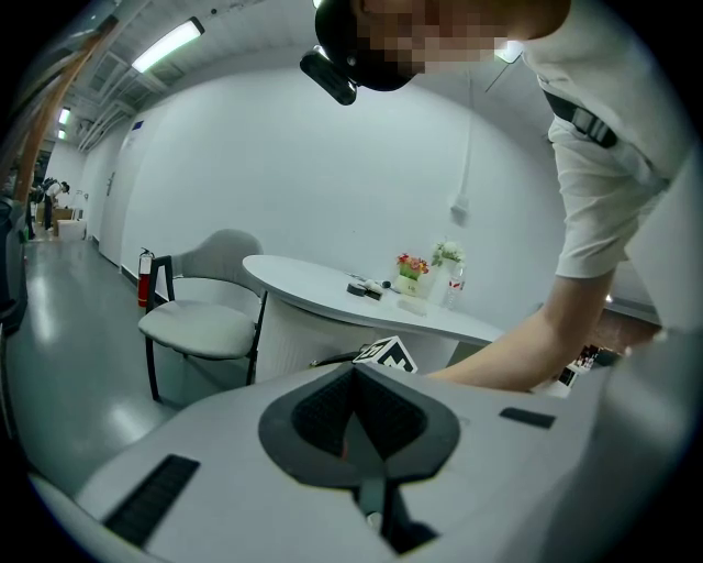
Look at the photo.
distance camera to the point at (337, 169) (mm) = 785
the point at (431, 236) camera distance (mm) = 843
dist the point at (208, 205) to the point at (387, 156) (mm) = 1117
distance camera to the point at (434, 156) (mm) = 767
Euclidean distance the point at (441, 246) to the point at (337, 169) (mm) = 676
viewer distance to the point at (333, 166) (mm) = 782
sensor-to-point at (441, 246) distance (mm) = 779
